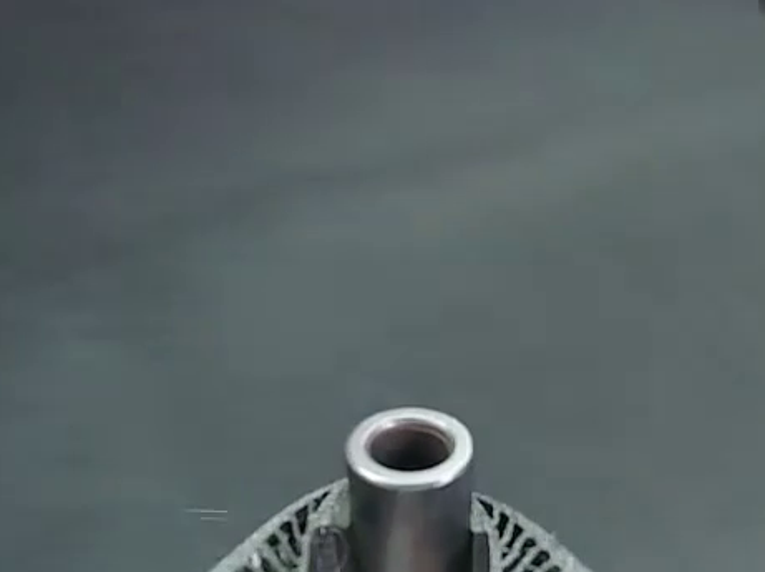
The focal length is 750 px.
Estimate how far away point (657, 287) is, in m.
0.314
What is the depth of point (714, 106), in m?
0.386
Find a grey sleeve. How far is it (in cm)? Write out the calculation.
Position in the image: (405, 513)
Opposite edges: (349, 529), (470, 529)
Apparent size = 470 − 349 = 121 px
True size ≈ 1.9 cm
Depth = focal length × true size ÷ apparent size = 750 × 1.9 ÷ 121 = 11.8 cm
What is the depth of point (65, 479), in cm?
21.6
